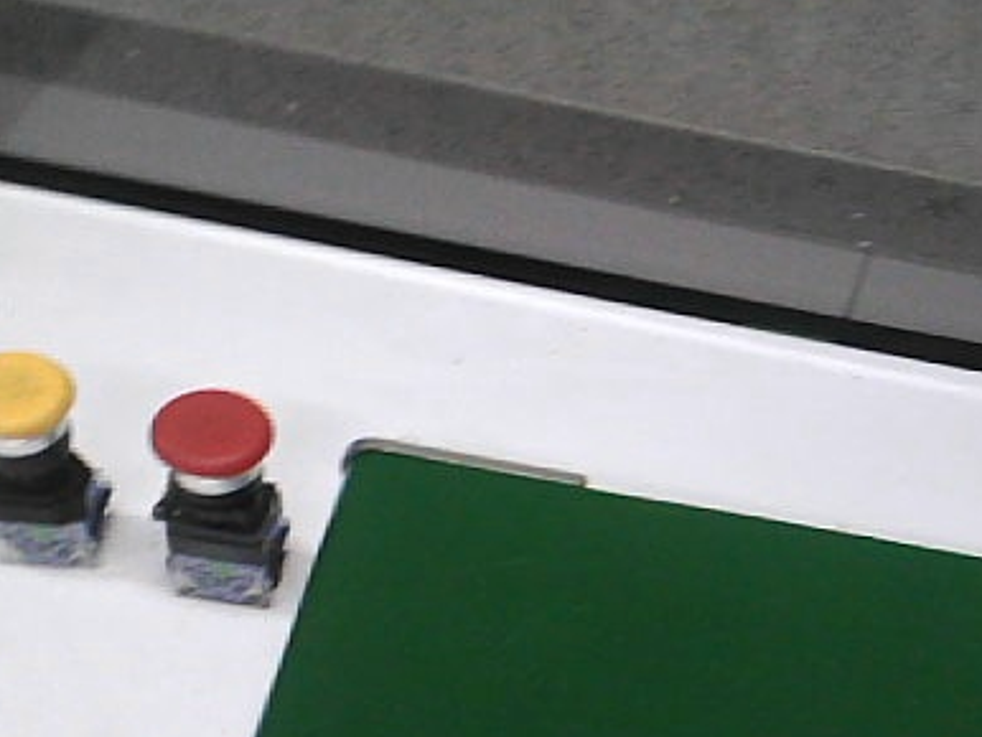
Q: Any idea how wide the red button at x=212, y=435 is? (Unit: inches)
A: 1.5
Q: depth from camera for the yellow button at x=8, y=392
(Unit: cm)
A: 39.6
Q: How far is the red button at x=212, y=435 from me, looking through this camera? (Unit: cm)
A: 39.7
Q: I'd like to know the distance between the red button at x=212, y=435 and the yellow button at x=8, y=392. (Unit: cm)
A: 6.5
